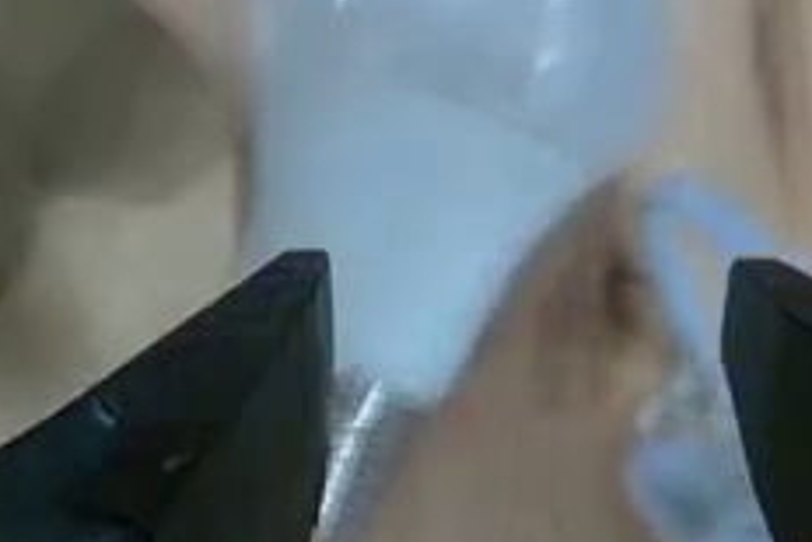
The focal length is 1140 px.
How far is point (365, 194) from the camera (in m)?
0.142
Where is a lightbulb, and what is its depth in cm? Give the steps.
Location: (463, 22)
Endpoints: (256, 57), (522, 255)
Apparent span = sqrt((522 - 256)^2 + (255 - 57)^2) = 332 px
Real span: about 4.4 cm
Depth = focal length * real span / apparent span = 1140 * 4.4 / 332 = 15.1 cm
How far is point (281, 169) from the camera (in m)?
0.148
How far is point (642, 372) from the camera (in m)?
0.170
